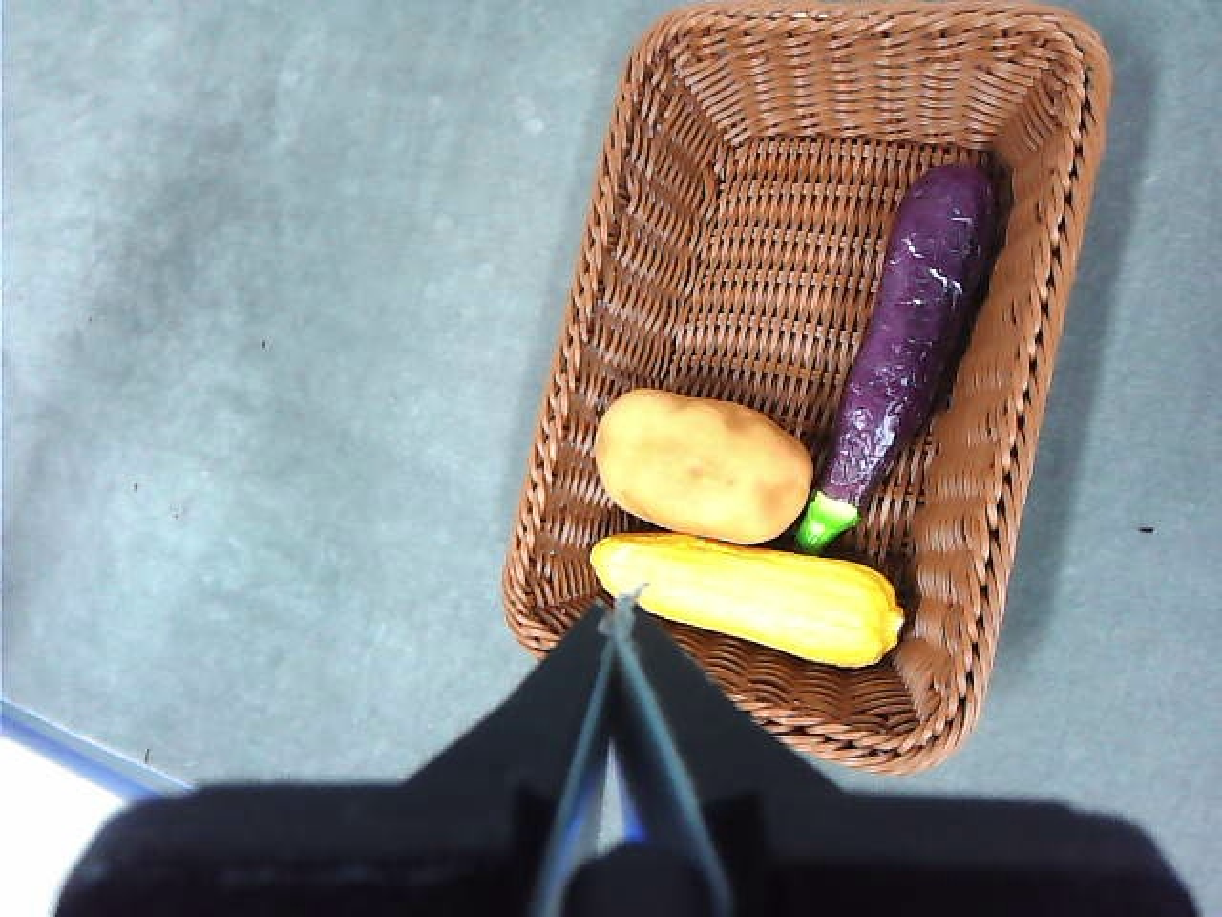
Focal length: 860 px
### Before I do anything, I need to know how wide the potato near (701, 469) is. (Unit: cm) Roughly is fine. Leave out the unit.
5

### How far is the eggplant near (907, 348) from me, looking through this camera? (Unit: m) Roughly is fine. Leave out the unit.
0.34

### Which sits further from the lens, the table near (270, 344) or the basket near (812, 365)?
table

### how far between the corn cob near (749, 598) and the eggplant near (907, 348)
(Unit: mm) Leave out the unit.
117

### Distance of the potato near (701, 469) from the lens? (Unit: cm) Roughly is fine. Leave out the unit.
34

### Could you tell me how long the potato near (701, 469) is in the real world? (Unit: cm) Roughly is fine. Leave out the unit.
9

